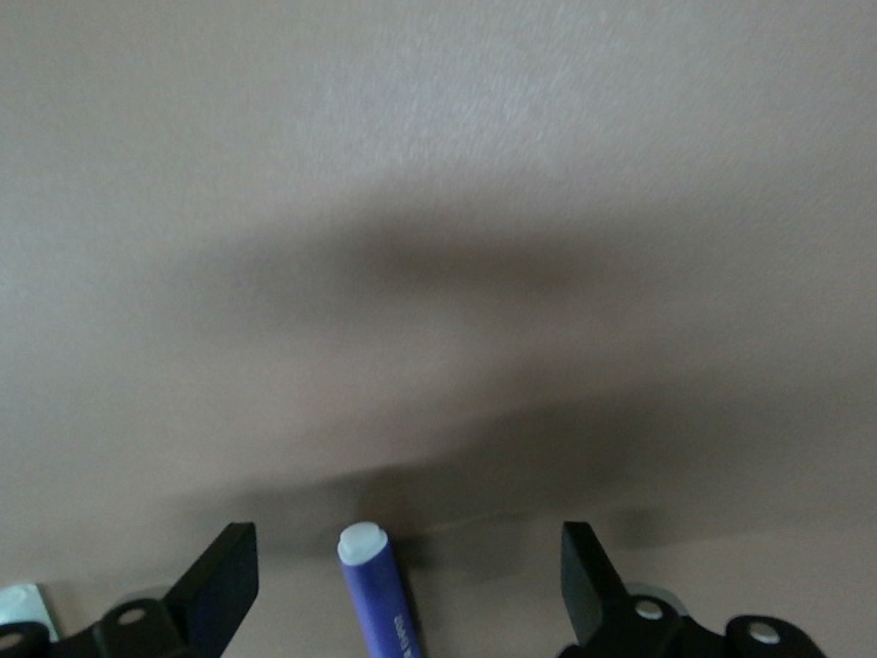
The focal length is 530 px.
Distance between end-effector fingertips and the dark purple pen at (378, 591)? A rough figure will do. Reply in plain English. Approximately 2 centimetres.
